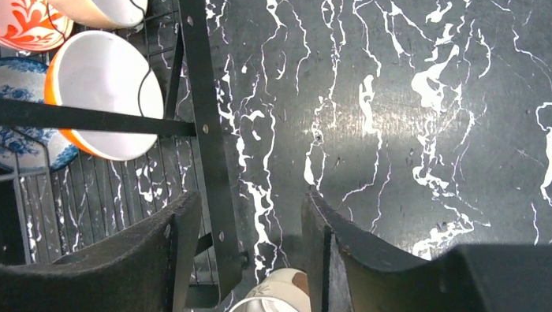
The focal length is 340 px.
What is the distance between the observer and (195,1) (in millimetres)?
323

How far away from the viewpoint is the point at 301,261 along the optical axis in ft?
1.11

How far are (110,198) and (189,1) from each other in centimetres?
24.1

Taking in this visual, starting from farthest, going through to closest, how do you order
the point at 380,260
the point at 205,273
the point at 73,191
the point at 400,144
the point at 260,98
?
the point at 73,191, the point at 205,273, the point at 260,98, the point at 400,144, the point at 380,260

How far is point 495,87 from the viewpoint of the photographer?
288mm

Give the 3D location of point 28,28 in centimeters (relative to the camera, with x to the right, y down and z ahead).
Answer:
(-27.1, -13.9, 36.4)

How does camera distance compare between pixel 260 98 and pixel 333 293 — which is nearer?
pixel 333 293

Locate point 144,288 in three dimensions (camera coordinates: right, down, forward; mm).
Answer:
(-30, 31, 78)

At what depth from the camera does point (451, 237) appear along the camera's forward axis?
302mm

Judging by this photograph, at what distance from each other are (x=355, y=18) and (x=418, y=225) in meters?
0.20

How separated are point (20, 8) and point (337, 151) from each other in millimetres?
373

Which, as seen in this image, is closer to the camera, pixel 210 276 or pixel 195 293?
pixel 195 293

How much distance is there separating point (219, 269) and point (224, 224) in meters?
0.04

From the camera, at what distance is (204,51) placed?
1.096ft

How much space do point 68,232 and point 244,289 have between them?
23.7cm

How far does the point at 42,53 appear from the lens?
37.3 cm

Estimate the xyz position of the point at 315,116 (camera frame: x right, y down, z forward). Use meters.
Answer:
(0.037, -0.038, 0.329)

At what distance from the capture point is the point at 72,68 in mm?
279

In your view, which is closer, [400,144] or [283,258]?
[400,144]

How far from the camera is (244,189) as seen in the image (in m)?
0.35

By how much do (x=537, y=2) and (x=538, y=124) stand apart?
0.322 feet

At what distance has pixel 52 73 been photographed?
0.26 meters

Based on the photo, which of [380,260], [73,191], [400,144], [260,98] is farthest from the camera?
[73,191]
